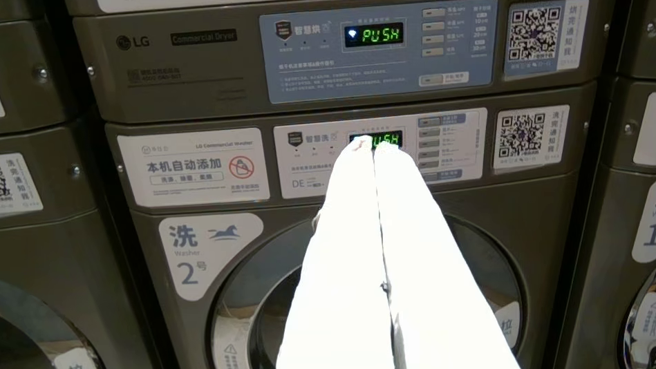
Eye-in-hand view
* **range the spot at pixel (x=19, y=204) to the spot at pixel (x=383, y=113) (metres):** 0.512
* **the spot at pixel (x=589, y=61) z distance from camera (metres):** 0.587
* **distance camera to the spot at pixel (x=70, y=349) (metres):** 0.756
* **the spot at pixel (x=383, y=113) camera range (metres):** 0.583
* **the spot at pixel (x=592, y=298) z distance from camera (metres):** 0.770
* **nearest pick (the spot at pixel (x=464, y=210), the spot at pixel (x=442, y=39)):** spot at pixel (x=442, y=39)
